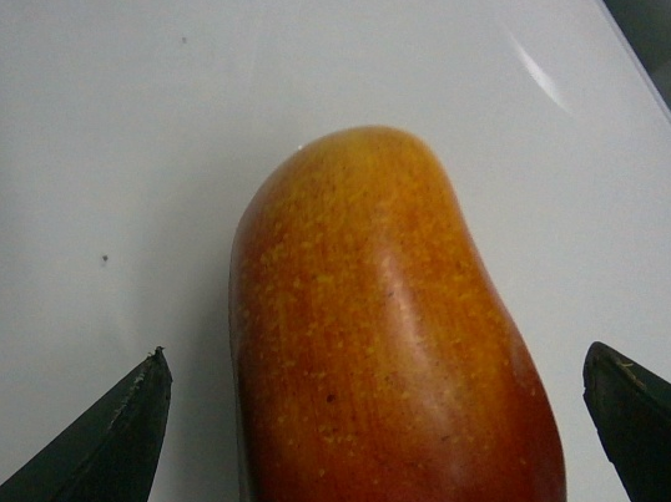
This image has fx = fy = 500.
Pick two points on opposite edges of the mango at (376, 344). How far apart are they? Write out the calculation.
Physical size ≈ 5.3 cm
Opposite edges: (233, 354), (521, 335)
Size in pixels = √((521 − 233)² + (354 − 335)²) = 289 px
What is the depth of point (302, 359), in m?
0.081
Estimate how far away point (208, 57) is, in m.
0.160
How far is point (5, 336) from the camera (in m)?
0.120
